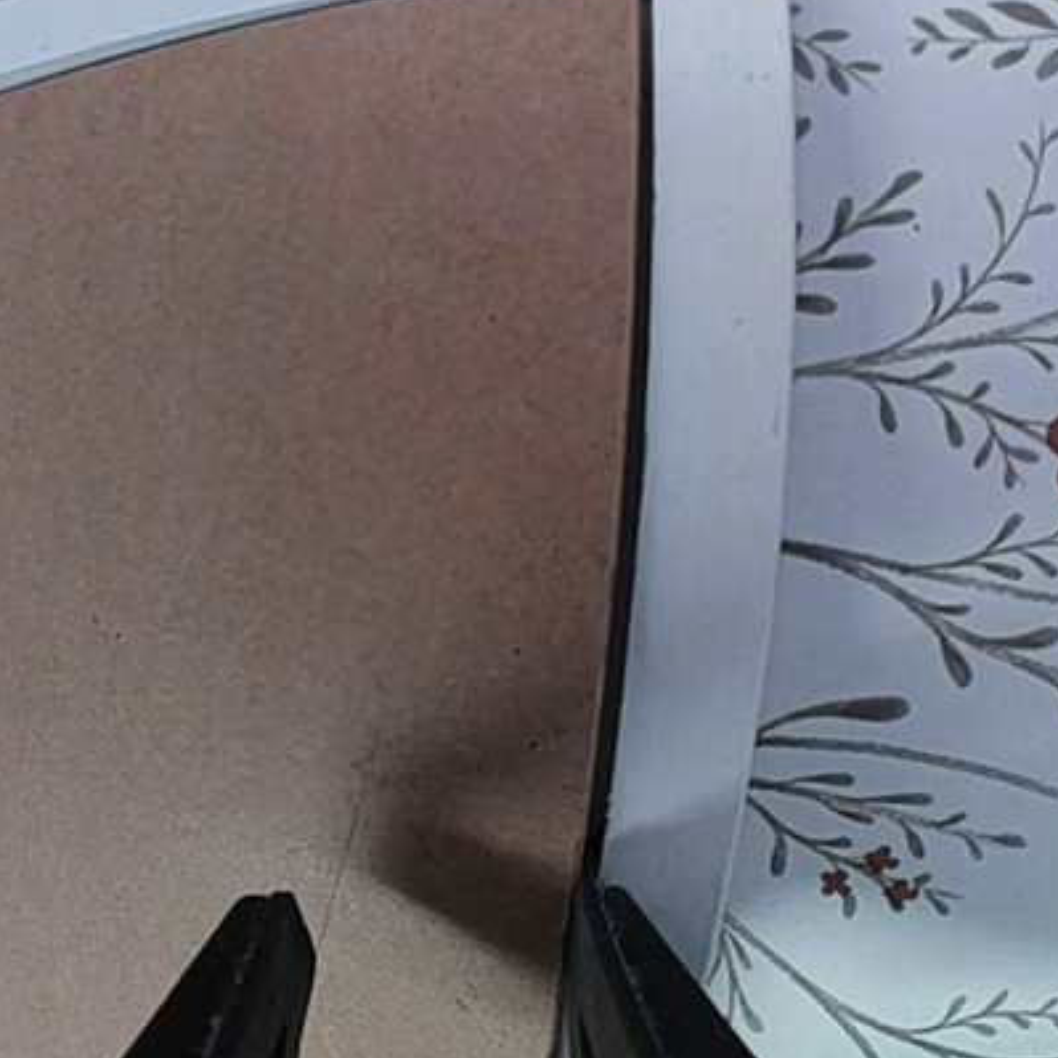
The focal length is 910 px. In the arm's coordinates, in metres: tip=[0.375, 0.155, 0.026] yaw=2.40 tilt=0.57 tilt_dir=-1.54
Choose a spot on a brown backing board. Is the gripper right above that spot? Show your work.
Brown backing board: at (104, 473)
Going straight down, the gripper lands at: (477, 878)
Offset right in the picture ~ -0.056 m
Offset up in the picture ~ 0.052 m
Picture right, in the arm's axes = (cos(yaw), sin(yaw)) = (cos(2.40), sin(2.40)) = (-0.737, 0.675)
Picture up, in the arm's axes = (-sin(yaw), cos(yaw)) = (-0.675, -0.737)
Move = offset right * picture right + offset up * picture up = -0.056 * (-0.737, 0.675) + 0.052 * (-0.675, -0.737) = (0.006, -0.076) m
New position = tip + move = (0.375, 0.155) + (0.006, -0.076) = (0.381, 0.079) m
Length of the move = sqrt(0.006**2 + (-0.076)**2) = 0.076 m
Lined up (within 0.02 m)? 0.076 >= 0.02, so no
